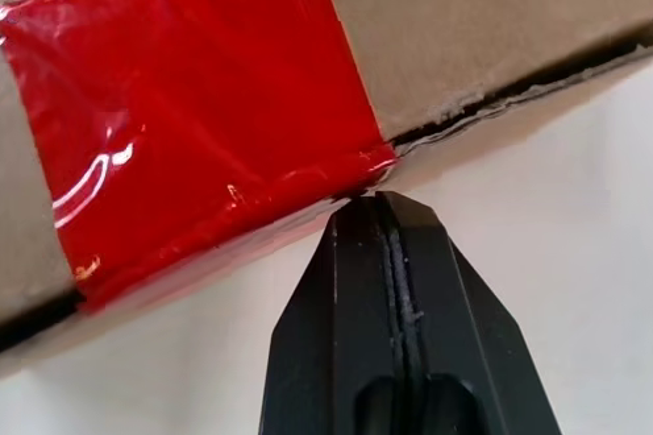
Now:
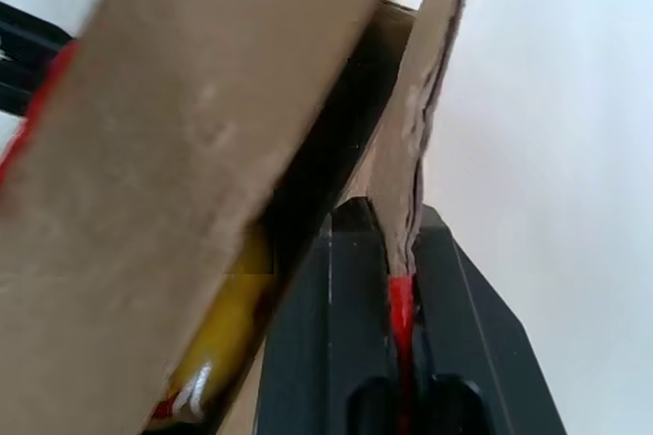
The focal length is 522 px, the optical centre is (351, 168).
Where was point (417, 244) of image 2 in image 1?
on the gripper
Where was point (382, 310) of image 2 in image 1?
on the gripper
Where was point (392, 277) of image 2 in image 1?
on the gripper
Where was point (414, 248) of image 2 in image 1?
on the gripper
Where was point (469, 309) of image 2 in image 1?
on the gripper
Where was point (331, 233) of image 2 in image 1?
on the gripper
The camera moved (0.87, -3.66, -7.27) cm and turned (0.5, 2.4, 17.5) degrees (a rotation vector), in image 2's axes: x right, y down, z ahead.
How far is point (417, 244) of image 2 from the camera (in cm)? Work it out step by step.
In image 1: it moves with the camera, so can't triangulate
Depth ≈ 7.0 cm
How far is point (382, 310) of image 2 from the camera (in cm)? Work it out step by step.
In image 1: it moves with the camera, so can't triangulate
Depth ≈ 6.1 cm
